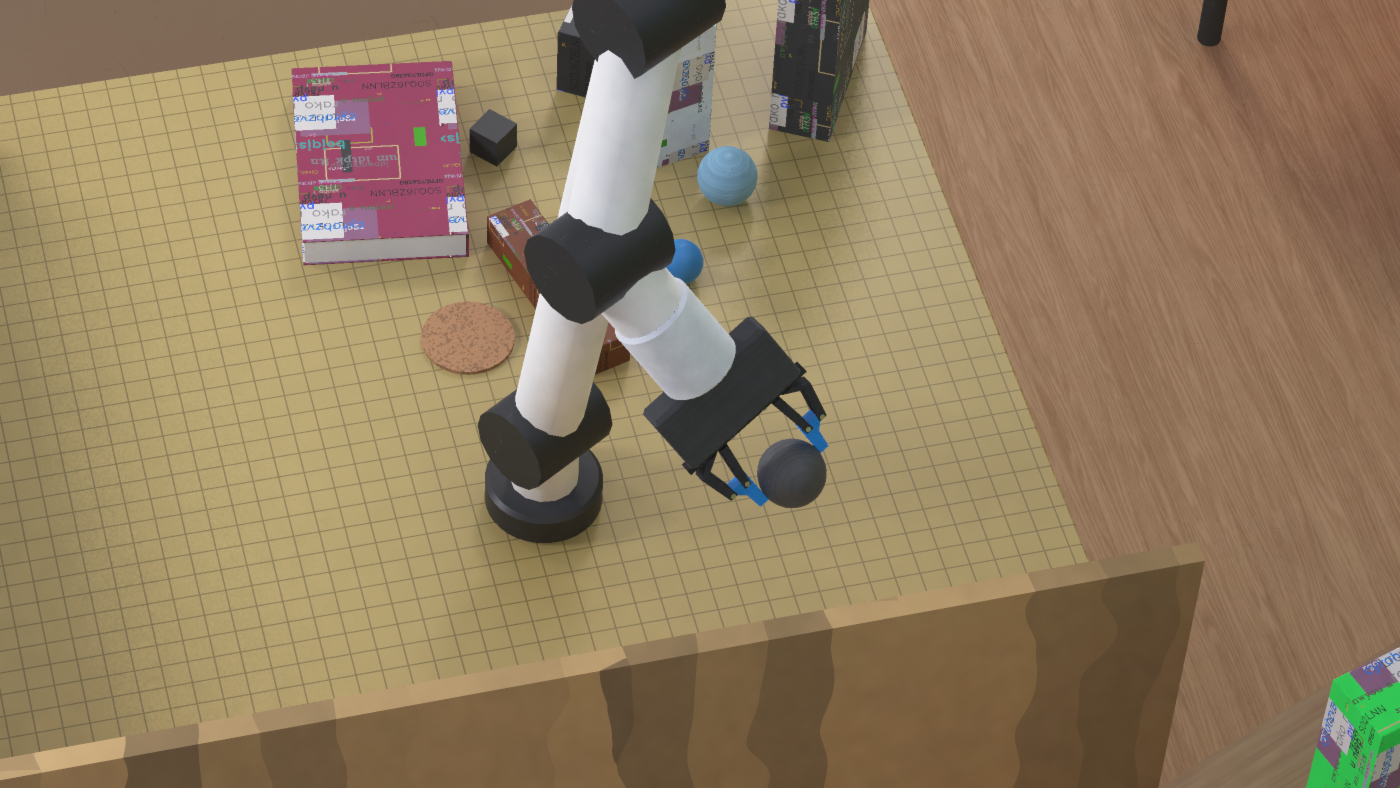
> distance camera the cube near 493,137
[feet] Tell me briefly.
Approximately 14 feet.
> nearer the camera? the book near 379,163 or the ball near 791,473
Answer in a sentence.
The ball is nearer the lens.
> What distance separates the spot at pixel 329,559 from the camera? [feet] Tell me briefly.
Looks like 13 feet.
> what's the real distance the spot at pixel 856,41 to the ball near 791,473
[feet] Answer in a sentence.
I'd say 3 feet.
